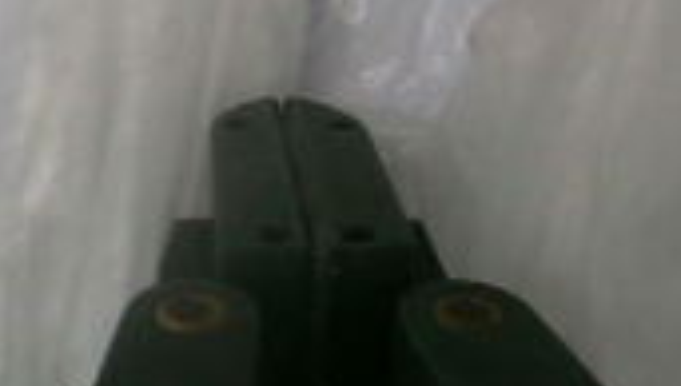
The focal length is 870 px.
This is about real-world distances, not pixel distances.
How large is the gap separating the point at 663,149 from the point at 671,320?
0.063ft

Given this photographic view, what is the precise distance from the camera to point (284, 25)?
112 millimetres

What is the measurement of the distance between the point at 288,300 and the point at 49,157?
0.149ft

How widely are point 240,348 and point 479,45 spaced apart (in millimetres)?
53

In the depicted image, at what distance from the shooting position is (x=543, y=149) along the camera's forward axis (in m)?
0.105

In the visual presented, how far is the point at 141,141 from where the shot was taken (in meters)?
0.110

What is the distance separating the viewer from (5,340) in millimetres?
114

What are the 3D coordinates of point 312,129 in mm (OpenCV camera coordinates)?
(-4, -7, 100)

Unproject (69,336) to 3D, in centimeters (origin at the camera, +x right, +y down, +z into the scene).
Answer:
(-3.7, 1.9, 11.5)

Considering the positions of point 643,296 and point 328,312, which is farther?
point 643,296

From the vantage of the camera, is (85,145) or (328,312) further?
(85,145)

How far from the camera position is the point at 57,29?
0.350ft

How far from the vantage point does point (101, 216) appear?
11.1 cm

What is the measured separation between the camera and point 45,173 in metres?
0.110

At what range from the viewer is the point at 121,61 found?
109 millimetres

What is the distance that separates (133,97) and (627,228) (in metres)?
0.061

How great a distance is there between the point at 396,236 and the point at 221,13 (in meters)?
0.043

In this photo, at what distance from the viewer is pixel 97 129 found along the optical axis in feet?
0.359

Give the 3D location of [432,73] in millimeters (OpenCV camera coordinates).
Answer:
(11, -15, 109)
